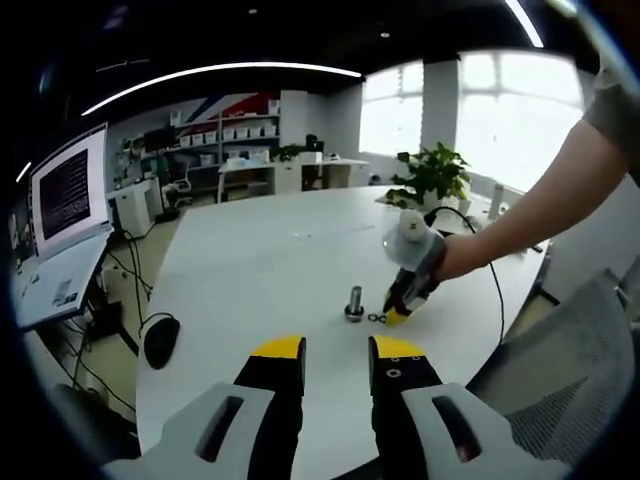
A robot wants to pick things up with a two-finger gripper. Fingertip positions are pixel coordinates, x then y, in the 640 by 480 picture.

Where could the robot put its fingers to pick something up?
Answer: [[339, 304], [371, 302]]

